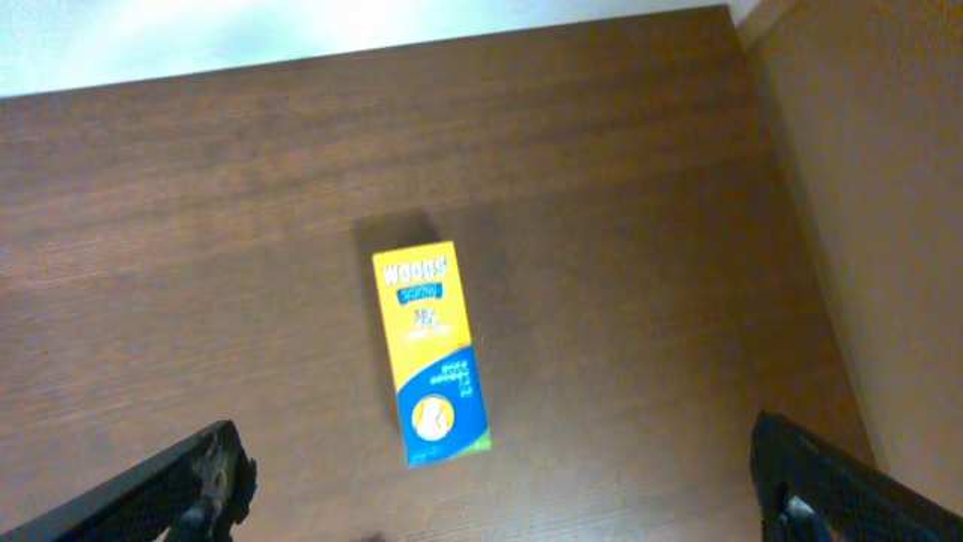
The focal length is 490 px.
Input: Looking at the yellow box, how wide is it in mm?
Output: Maybe 55 mm.
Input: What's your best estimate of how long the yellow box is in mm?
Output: It's 142 mm long.
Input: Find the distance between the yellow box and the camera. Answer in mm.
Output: I'd estimate 335 mm.
